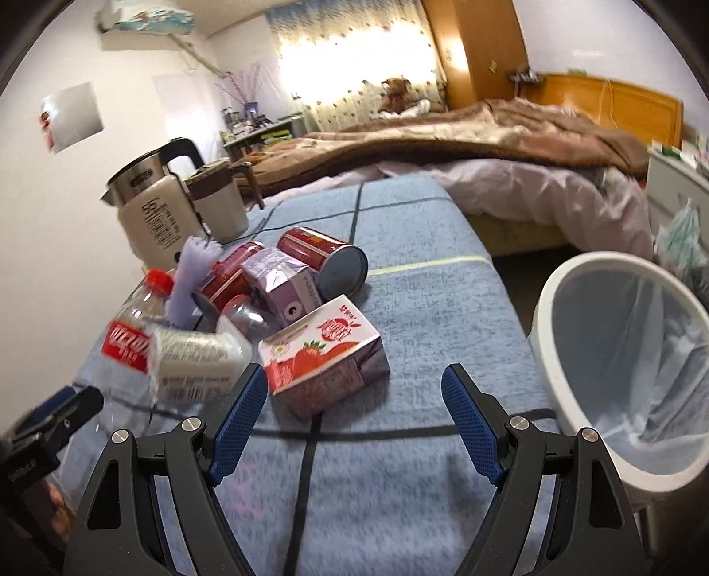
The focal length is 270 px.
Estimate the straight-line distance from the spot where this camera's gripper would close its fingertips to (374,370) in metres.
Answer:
0.036

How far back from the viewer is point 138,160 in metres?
0.301

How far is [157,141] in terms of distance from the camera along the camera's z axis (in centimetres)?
127.7

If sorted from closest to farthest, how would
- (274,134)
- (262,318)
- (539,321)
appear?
(539,321)
(262,318)
(274,134)

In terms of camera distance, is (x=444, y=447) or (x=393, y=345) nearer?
(x=444, y=447)

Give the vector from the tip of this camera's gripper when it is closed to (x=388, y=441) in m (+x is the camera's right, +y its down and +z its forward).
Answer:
(0.018, 0.042, 0.006)

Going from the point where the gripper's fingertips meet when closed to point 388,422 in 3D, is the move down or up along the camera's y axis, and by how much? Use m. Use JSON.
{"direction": "down", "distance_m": 0.034}

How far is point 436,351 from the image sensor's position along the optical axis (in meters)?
0.175

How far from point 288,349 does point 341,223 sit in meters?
0.232

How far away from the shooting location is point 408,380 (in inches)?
6.42

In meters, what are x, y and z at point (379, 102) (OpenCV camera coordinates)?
(0.263, -1.899, 2.145)

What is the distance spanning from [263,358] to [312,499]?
91mm

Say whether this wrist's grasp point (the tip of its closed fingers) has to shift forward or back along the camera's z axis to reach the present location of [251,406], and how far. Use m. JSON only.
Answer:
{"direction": "back", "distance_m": 0.036}

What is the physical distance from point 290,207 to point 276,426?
15.19 inches

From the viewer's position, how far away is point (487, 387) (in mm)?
144

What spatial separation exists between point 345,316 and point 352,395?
0.165ft

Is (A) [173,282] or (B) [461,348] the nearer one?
(B) [461,348]

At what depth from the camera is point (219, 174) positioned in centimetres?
36.5

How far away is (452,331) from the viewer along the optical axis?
0.602ft

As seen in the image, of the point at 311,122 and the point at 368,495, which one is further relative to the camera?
the point at 311,122

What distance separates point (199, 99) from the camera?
1656 mm

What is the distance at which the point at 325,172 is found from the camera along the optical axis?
65.2 centimetres

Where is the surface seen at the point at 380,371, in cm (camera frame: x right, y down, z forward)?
(1.7, 4.6, 16.6)

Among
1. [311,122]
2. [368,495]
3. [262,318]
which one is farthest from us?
[311,122]

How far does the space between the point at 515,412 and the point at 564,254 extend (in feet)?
2.648

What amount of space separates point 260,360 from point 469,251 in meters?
0.212

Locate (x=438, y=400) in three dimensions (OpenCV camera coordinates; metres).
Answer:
(0.050, 0.060, 0.147)
